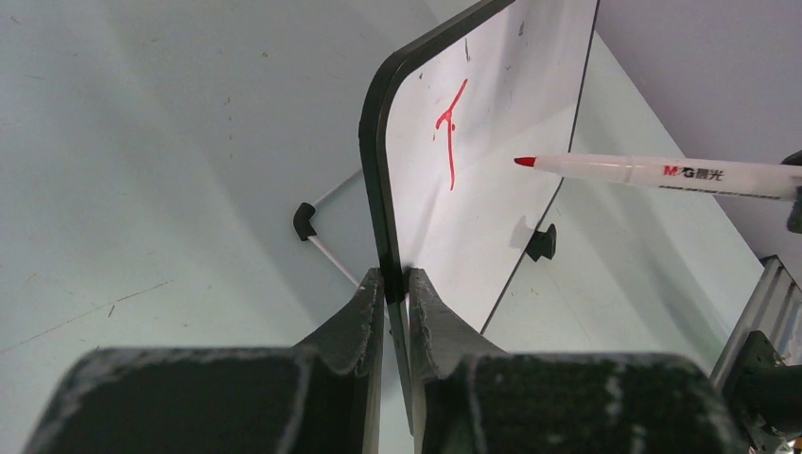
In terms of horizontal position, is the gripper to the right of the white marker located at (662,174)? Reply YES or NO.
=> NO
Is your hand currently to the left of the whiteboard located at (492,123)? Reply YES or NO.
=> YES
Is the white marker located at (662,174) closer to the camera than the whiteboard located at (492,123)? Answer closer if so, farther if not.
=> closer
